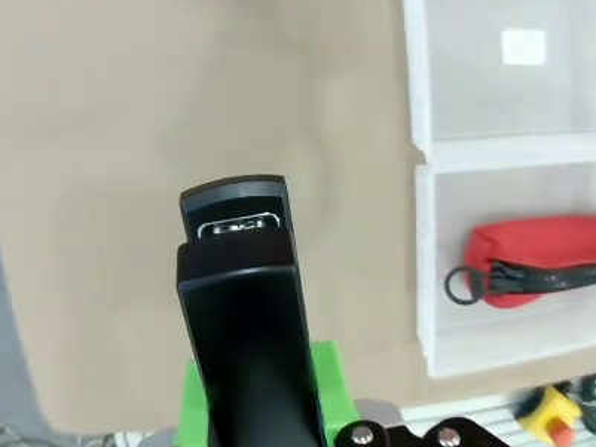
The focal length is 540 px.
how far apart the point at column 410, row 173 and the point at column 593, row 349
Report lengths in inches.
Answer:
Roughly 15 inches in a straight line.
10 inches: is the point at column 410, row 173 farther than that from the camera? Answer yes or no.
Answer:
Yes.
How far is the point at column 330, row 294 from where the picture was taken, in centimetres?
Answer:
Looks like 56 centimetres.
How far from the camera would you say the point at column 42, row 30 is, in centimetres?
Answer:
I'd say 42 centimetres.
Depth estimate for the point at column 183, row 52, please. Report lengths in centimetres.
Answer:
Roughly 46 centimetres.
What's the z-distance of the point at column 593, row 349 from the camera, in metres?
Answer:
0.64 metres.
